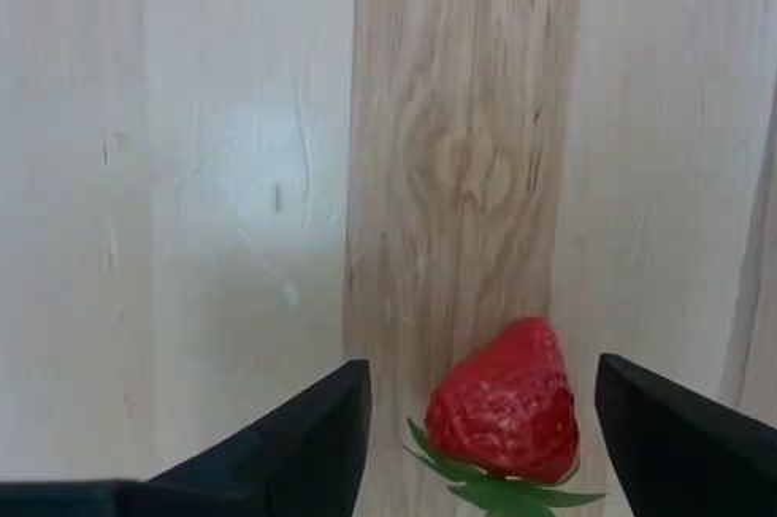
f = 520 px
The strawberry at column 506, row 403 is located 0.017 m from the end effector's fingertips.
